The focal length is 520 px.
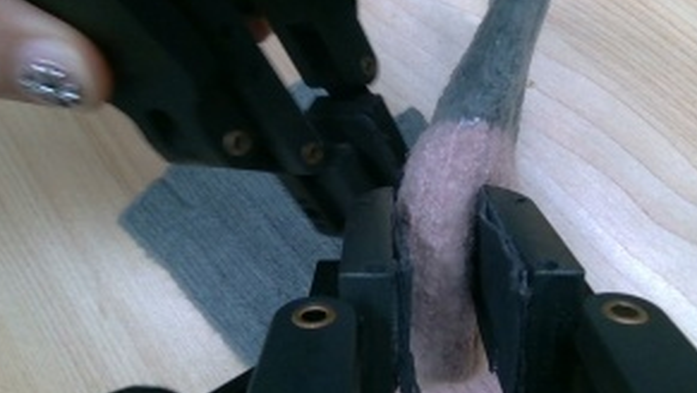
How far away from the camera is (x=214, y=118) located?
0.333ft

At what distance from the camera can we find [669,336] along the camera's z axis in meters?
0.061

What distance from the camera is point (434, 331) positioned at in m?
0.096

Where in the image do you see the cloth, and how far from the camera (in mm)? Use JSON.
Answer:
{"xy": [441, 267], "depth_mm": 91}

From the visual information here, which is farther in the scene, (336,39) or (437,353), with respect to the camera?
(336,39)

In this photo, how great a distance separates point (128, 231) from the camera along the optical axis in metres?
0.204

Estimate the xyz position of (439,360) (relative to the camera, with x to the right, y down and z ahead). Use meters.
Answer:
(0.018, 0.032, 0.101)

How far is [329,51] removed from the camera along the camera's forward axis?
13.8 cm

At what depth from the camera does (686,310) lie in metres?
0.167

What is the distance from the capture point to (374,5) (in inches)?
8.89

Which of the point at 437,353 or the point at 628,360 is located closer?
the point at 628,360

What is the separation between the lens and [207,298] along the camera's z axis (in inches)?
7.46

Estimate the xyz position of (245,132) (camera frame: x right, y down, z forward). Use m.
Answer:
(-0.021, -0.013, 0.109)

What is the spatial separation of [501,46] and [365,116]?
0.052m

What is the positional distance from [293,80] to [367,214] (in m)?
0.139
